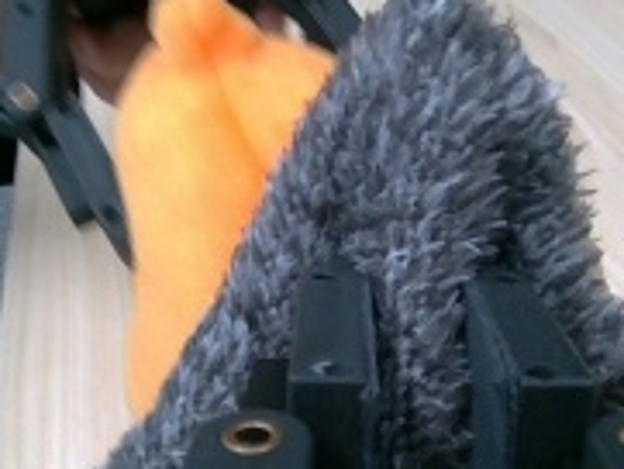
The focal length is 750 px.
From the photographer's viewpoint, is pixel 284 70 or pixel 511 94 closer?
pixel 511 94

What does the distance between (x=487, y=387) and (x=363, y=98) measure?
0.131ft

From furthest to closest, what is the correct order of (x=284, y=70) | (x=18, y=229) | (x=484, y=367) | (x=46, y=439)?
(x=18, y=229) → (x=46, y=439) → (x=284, y=70) → (x=484, y=367)

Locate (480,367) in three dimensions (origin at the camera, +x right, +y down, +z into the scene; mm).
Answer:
(19, 15, 83)

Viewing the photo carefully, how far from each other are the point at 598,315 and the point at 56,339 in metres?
0.236

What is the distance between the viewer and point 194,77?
0.449ft

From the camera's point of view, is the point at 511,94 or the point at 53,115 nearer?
the point at 511,94

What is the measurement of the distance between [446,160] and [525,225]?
16mm

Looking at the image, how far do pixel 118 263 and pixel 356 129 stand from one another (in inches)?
9.48

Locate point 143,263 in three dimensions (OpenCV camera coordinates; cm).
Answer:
(-3.5, 0.6, 15.6)

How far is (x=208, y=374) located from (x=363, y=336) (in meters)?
0.026

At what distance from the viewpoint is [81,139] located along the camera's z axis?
0.167 meters

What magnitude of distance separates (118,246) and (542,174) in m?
0.099

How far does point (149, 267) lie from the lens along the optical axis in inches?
6.09

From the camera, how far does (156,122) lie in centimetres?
14.1

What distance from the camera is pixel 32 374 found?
0.277 m

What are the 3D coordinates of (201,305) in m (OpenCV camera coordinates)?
(-0.022, 0.014, 0.149)

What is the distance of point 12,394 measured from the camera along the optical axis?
271 mm

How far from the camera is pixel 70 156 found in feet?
0.547

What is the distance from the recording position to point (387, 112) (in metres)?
0.094

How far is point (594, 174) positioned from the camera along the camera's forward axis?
1.002ft

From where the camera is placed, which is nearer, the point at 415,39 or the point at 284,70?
the point at 415,39

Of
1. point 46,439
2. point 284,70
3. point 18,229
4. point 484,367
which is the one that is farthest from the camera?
point 18,229
